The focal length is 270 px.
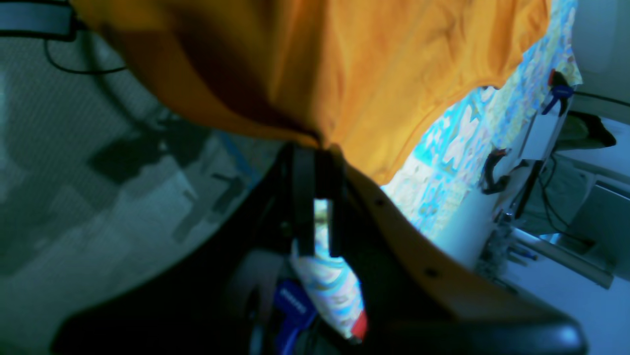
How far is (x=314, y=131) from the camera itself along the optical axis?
0.11 m

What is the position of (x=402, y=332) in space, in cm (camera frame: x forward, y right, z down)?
(3.9, 1.3, 2.2)

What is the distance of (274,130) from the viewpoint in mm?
114

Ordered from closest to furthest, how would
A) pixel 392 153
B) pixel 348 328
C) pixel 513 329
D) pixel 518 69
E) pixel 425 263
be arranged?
1. pixel 513 329
2. pixel 425 263
3. pixel 392 153
4. pixel 348 328
5. pixel 518 69

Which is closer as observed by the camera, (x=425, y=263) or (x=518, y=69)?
(x=425, y=263)

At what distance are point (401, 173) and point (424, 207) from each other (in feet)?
0.30

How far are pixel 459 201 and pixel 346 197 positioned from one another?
36.8 centimetres

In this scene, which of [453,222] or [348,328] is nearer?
[348,328]

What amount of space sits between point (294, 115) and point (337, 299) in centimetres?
17.3

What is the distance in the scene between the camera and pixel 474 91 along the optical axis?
10.61 inches

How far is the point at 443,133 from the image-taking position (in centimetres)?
25.8

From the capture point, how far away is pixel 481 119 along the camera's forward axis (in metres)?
0.33

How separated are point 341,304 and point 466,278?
19.6 cm

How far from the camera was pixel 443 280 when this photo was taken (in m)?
0.06

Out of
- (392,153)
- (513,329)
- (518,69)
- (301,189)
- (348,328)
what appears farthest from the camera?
(518,69)

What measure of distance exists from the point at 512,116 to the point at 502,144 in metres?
0.05

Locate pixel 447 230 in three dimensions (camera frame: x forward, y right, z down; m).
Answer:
(0.406, 0.200, 0.076)

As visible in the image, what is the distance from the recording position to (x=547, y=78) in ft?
1.76

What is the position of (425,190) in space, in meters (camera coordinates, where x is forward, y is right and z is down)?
(0.278, 0.115, 0.011)

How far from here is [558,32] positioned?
47.6cm

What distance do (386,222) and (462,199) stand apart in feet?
1.29

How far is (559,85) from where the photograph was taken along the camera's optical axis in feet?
1.88

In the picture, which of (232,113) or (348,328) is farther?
(348,328)
